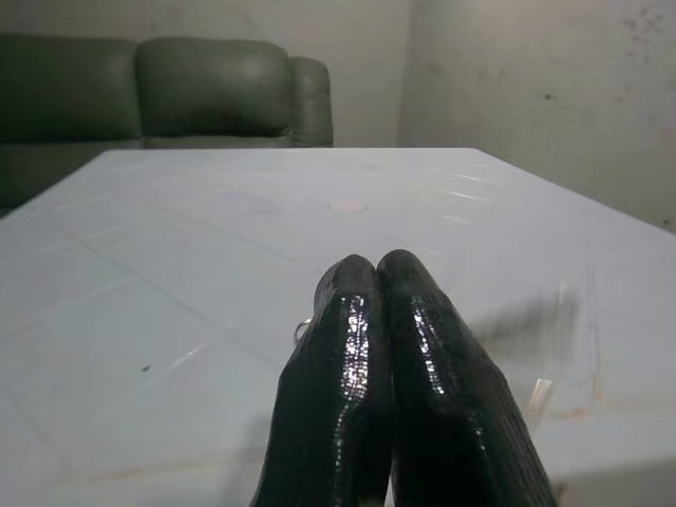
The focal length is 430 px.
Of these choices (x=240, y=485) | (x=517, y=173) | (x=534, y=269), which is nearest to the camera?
(x=240, y=485)

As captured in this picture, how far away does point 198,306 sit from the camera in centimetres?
30.0

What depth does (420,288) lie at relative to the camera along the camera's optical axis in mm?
77

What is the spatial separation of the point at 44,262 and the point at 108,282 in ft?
0.24

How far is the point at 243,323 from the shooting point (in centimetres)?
28.3

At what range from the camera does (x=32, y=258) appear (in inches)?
14.21

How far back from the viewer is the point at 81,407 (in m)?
0.21

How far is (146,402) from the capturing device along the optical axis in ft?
0.70

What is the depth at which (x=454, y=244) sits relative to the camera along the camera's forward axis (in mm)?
430

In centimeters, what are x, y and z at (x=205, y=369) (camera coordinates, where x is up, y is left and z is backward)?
(-6.7, 7.2, -23.9)

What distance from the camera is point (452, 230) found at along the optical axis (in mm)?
465

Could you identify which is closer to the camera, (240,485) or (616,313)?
(240,485)

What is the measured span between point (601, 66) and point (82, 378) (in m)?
1.03

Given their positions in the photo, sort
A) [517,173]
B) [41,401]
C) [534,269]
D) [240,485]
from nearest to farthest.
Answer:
[240,485]
[41,401]
[534,269]
[517,173]

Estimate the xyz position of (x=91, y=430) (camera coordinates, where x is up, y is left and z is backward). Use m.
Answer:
(-0.084, 0.112, -0.198)

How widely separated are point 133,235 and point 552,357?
1.224 ft

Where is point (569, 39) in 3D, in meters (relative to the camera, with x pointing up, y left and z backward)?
(0.461, -0.518, -0.944)

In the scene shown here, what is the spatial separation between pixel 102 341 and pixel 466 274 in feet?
0.91

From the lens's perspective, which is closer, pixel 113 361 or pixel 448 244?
pixel 113 361

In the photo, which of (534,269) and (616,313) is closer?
(616,313)

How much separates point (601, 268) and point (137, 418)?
1.282 feet

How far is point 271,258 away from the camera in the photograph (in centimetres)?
38.2

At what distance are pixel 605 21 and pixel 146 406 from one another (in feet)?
3.43
